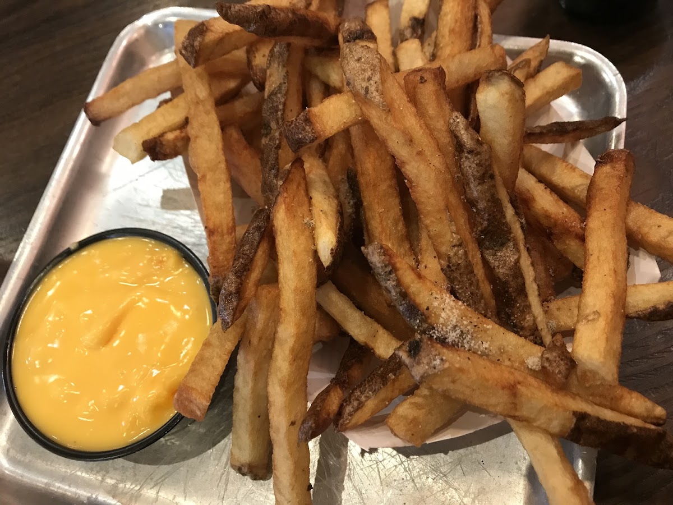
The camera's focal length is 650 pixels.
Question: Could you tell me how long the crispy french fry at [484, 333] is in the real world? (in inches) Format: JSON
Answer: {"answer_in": 3}

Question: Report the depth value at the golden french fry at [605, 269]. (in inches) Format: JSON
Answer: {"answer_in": 7}

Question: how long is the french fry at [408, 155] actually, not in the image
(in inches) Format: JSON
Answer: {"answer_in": 3}

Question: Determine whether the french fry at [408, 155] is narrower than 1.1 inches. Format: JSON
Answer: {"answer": true}

